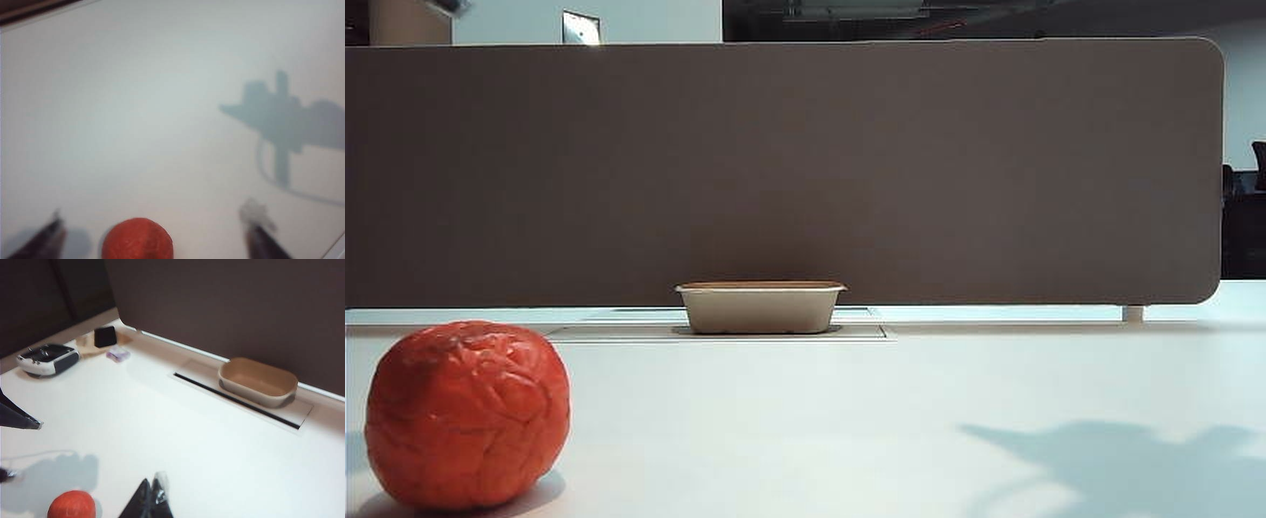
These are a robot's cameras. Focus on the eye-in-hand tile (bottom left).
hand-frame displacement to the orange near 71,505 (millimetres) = left by 156, then down by 275, then forward by 165
